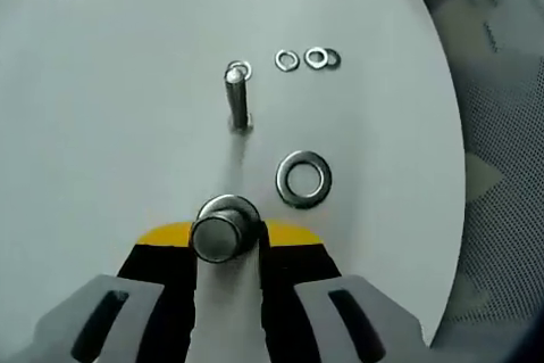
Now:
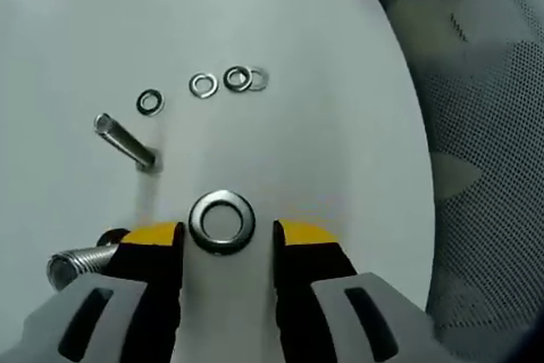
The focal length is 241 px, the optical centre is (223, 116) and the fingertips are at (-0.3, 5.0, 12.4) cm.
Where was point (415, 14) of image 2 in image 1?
[455, 20]
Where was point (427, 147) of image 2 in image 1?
[463, 147]
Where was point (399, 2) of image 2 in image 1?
[442, 8]
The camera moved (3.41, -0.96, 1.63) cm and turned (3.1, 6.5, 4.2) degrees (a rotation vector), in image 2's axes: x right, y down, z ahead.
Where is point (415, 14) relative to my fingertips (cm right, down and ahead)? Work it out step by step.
Same point in image 1: (455, 20)
Lens distortion: too large to triangulate
Depth ≈ 16.8 cm
Right of the camera ≈ 19.3 cm
Down from the camera ≈ -10.3 cm
From the fingertips = (right, down, depth) - fingertips = (19.3, -10.3, 16.8) - (-0.3, 5.0, 12.4) = (19.6, -15.3, 4.4) cm
Between the fingers? no
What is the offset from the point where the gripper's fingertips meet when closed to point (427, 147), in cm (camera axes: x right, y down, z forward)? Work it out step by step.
Same point in image 1: (463, 147)
Lens distortion: too large to triangulate
Depth ≈ 13.3 cm
Right of the camera ≈ 15.5 cm
Down from the camera ≈ 2.4 cm
From the fingertips = (right, down, depth) - fingertips = (15.5, 2.4, 13.3) - (-0.3, 5.0, 12.4) = (15.8, -2.6, 0.9) cm
Between the fingers? no
